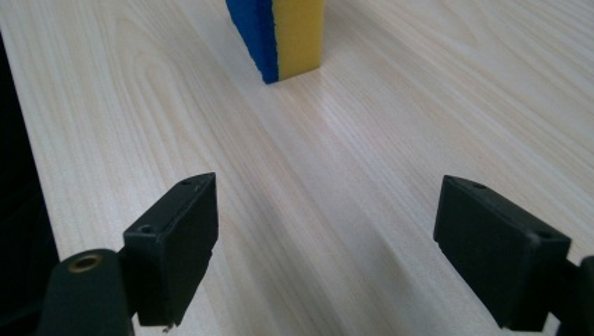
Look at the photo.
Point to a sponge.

(280,38)

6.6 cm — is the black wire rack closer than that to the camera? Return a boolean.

Not in frame.

